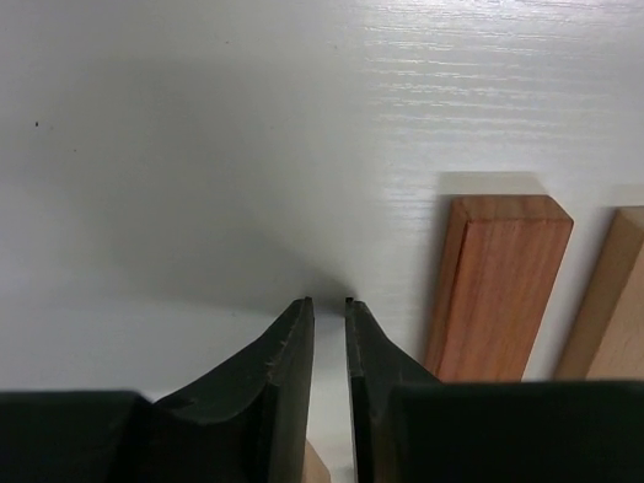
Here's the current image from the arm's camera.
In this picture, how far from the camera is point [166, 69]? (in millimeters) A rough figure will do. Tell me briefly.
Estimated at 111 millimetres.
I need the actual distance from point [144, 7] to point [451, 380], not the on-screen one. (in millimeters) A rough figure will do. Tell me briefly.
Around 132 millimetres, point to point.
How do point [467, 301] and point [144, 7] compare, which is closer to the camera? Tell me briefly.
Pretty sure it's point [144, 7].
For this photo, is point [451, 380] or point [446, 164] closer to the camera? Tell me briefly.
Point [446, 164] is closest.
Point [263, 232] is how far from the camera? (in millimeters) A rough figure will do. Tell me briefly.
The depth is 135 millimetres.
